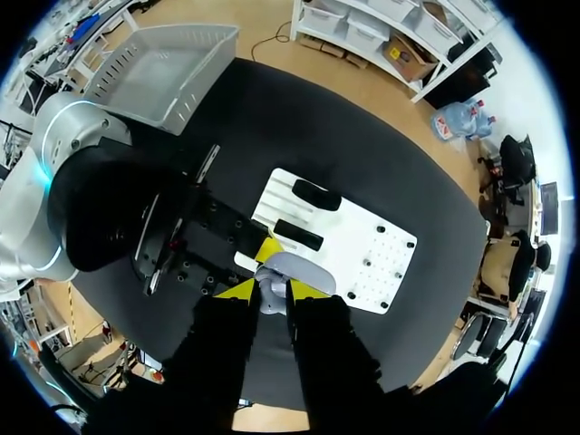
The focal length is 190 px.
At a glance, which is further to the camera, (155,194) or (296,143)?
(296,143)

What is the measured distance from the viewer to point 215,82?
29.2 centimetres

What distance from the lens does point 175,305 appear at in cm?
27.0

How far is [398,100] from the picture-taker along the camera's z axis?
3.717ft

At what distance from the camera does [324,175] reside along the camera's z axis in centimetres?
29.6

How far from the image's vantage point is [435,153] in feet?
3.709

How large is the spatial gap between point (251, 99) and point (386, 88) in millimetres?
1478

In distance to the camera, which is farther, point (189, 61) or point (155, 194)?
point (189, 61)

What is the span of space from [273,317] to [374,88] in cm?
160.1

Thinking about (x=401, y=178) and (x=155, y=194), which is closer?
(x=155, y=194)

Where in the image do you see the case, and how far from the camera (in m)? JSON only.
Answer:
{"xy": [274, 293], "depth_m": 0.111}

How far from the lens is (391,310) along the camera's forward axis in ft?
0.960

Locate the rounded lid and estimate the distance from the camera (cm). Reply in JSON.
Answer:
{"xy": [296, 269], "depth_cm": 10.9}

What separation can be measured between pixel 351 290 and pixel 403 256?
120 millimetres

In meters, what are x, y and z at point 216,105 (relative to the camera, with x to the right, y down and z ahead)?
(-0.111, -0.187, 0.290)

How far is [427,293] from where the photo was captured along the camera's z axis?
29.9cm

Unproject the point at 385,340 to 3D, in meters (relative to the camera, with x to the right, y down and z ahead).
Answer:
(0.226, 0.273, 0.290)

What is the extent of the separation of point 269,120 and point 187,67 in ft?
0.808

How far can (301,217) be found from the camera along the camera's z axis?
11.13 inches
